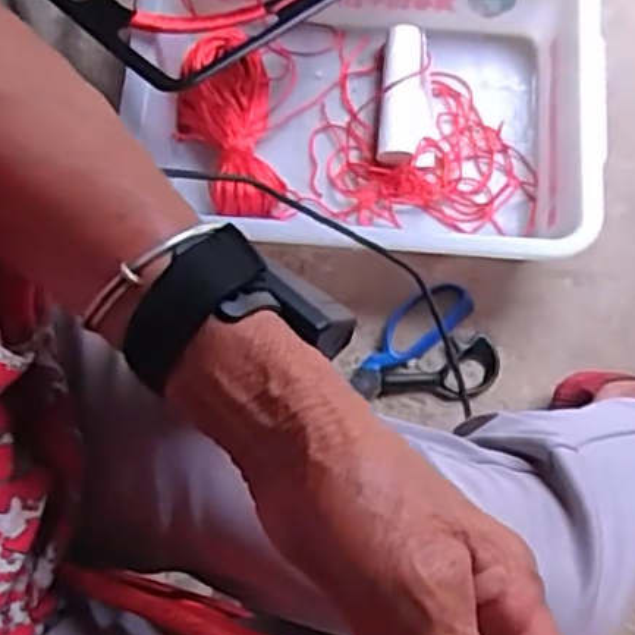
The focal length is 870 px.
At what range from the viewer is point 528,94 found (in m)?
0.876

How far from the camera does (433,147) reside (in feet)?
2.790

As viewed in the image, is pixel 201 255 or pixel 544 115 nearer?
pixel 201 255

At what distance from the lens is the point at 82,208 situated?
1.002 ft

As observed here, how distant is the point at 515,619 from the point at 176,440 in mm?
165

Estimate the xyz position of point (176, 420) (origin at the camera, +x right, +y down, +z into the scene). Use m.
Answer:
(-0.062, 0.045, 0.381)

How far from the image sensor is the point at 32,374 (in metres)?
0.375

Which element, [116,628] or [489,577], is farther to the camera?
[116,628]

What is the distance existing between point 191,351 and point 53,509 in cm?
12.8

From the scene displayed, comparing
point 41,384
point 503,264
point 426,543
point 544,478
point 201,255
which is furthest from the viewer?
point 503,264

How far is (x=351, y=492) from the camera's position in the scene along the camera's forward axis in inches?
10.40

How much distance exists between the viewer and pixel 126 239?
30.3 cm

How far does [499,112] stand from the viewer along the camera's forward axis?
869mm

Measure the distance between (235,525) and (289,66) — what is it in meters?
0.621

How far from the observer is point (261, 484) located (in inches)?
11.66

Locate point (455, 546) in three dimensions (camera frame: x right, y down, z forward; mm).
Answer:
(41, 68, 262)

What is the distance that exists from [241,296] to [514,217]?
59.7cm

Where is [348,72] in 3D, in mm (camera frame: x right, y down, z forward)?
(31, -249, 889)

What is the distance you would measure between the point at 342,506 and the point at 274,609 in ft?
0.522

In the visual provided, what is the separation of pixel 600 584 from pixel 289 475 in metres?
0.160

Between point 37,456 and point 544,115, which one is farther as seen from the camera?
point 544,115

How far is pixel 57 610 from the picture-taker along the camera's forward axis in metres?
0.406

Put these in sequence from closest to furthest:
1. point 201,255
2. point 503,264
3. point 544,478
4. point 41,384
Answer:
point 201,255 < point 41,384 < point 544,478 < point 503,264
